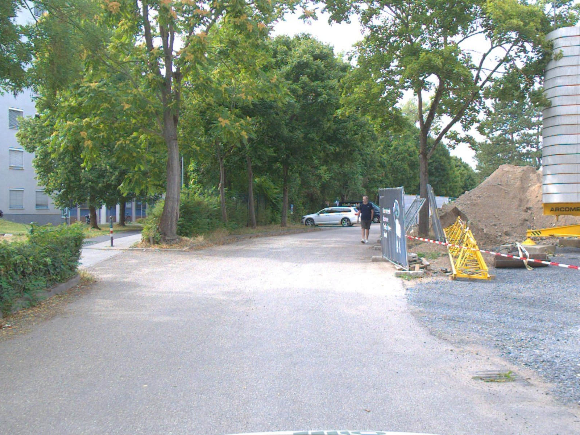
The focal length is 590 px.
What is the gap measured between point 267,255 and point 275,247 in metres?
2.72

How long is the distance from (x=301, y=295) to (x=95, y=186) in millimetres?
25936

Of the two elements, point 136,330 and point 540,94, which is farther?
point 540,94

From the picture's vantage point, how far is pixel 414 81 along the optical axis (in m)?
20.4

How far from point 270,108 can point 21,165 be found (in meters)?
31.9

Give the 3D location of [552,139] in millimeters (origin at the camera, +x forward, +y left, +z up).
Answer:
(17723, -8082, 2299)

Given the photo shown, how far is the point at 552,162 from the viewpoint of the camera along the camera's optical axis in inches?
699

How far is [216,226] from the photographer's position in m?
25.5

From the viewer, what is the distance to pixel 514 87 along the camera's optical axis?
1751 centimetres

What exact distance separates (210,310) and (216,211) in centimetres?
1863

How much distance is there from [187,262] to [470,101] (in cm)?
1109

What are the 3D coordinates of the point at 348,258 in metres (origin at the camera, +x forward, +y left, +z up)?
(17.41, -1.75, -1.16)

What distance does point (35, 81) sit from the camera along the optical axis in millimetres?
10662

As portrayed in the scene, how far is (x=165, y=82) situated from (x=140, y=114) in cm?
136

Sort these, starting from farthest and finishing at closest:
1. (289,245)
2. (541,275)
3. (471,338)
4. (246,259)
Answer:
1. (289,245)
2. (246,259)
3. (541,275)
4. (471,338)

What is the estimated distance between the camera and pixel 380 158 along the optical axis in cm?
6769

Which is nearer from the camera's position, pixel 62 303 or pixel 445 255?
pixel 62 303

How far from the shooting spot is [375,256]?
54.9ft

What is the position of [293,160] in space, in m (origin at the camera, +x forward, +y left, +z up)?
(31.53, -0.19, 2.93)

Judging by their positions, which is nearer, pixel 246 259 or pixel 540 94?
pixel 246 259

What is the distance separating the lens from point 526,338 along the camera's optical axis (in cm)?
727

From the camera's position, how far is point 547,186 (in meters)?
18.0

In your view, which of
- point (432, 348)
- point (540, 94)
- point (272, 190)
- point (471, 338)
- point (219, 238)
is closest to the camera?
point (432, 348)
